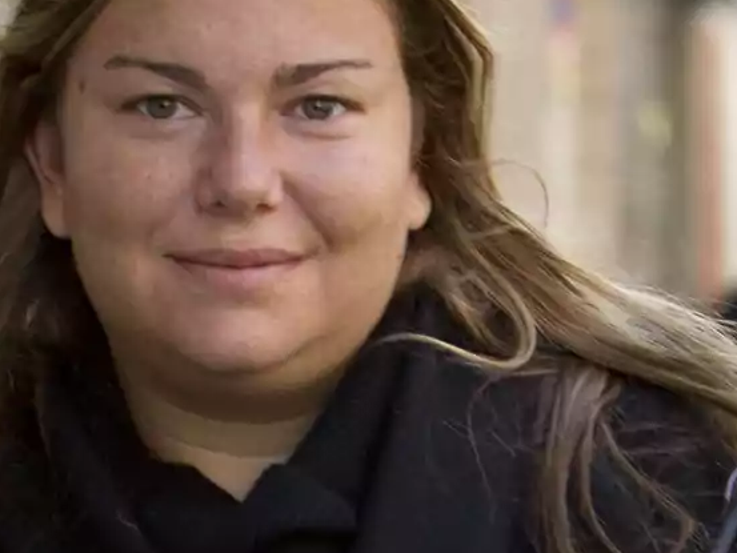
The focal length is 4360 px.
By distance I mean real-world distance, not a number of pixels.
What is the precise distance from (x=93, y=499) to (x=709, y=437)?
49 centimetres

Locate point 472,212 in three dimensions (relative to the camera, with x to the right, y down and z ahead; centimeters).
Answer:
(9, -5, 368)

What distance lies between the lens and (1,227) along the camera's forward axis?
3.80m

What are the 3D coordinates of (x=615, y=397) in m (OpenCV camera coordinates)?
(0.20, 0.10, 3.49)

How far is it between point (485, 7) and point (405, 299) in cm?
1441

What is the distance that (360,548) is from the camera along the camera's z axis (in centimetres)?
334

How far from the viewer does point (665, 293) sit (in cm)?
383

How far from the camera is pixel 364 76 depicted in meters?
3.42

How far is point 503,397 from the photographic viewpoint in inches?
138

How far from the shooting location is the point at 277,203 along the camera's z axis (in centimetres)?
334

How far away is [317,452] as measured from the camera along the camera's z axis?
11.3 feet

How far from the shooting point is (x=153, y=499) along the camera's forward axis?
347 centimetres

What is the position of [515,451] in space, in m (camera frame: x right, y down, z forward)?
(0.12, 0.14, 3.44)

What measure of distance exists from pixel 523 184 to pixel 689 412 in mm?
2690

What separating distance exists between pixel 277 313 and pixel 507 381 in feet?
0.77

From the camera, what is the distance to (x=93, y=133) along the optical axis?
3433mm

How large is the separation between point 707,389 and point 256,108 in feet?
1.42

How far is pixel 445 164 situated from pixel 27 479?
44 cm
